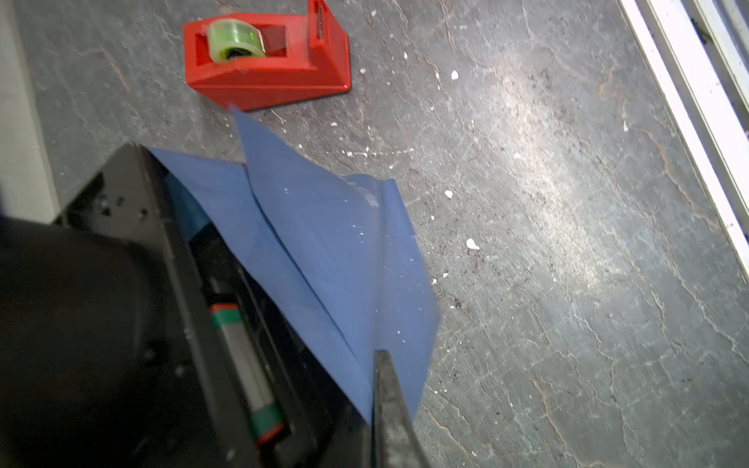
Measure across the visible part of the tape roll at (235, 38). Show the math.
Physical span ≈ 4.8 cm
Edges: (208, 42), (261, 35)
Span in the image = √((261 − 208)² + (42 − 35)²) = 53 px
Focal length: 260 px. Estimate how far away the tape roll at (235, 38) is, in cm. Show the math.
Depth = focal length × physical span ÷ span in the image = 260 × 4.8 ÷ 53 = 23.5 cm
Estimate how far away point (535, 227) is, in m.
0.249
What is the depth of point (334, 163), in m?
0.291
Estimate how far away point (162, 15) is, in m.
0.344
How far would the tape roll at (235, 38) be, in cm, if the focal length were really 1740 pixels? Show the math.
Depth = focal length × physical span ÷ span in the image = 1740 × 4.8 ÷ 53 = 157.6 cm
